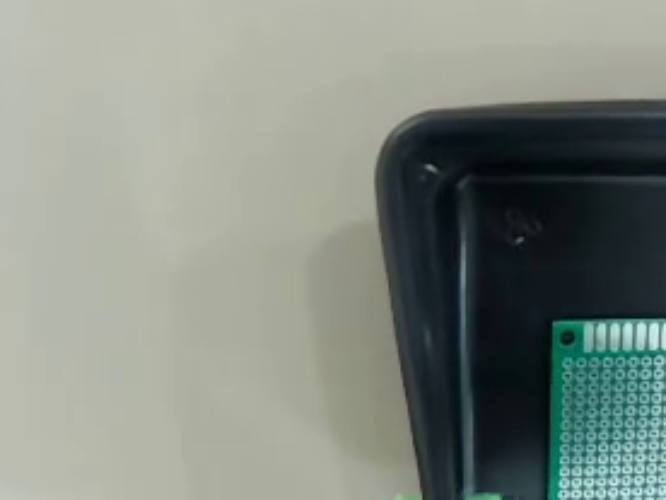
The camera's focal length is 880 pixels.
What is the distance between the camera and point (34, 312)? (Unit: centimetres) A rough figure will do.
Approx. 17 centimetres.
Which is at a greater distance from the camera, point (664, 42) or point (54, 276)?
Point (54, 276).
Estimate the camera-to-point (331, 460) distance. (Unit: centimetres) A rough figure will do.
Approx. 17 centimetres.
